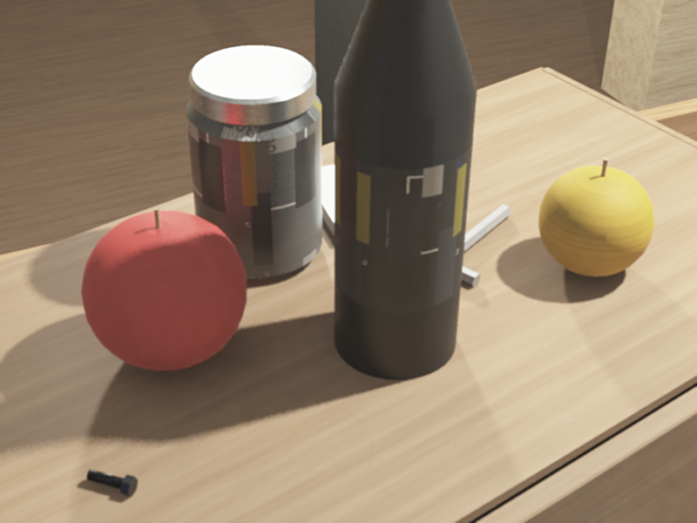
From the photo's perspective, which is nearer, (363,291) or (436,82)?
(436,82)

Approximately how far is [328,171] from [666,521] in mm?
271

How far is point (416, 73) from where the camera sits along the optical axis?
0.439 m

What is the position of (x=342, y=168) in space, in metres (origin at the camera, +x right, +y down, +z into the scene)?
(-0.002, -0.040, 0.475)

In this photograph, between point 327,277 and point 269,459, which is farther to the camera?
point 327,277

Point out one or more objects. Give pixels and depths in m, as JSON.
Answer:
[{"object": "bolt", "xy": [114, 481], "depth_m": 0.463}, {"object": "jar", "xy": [258, 155], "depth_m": 0.537}]

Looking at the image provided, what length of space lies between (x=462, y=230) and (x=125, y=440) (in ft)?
0.574

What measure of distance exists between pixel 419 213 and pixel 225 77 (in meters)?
0.135

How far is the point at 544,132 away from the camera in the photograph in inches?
28.39

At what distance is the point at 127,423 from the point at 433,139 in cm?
18.7

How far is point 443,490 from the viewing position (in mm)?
468

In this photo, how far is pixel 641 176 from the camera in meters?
0.677

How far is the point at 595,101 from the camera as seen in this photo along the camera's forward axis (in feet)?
2.481

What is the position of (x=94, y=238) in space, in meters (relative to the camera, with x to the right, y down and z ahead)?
(-0.141, -0.013, 0.618)

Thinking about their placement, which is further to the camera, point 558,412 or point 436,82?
point 558,412

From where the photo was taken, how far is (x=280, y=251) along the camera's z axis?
0.573m

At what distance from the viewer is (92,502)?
1.513 feet

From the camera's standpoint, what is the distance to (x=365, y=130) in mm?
453
